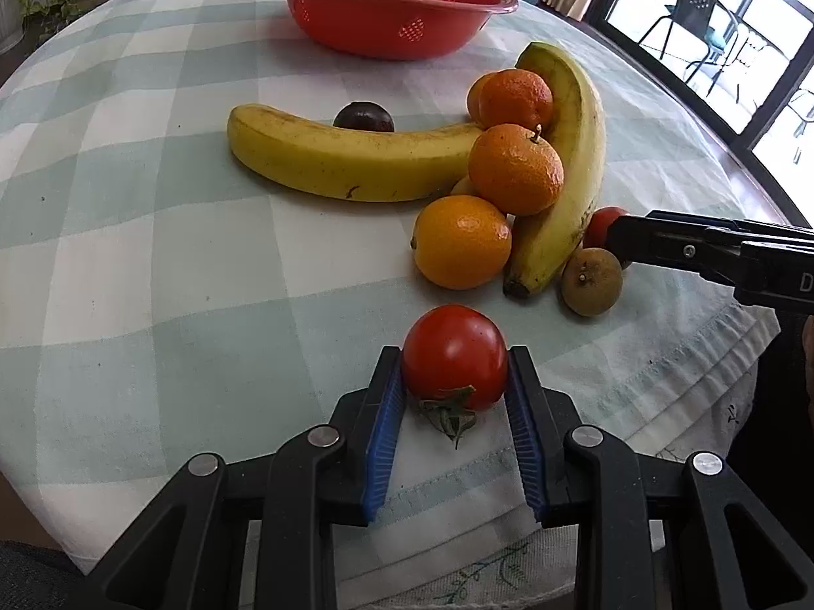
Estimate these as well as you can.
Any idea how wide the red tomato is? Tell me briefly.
3 cm or so.
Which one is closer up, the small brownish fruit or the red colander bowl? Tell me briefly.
The small brownish fruit is closer to the camera.
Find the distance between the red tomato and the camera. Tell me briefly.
About 10 cm from the camera.
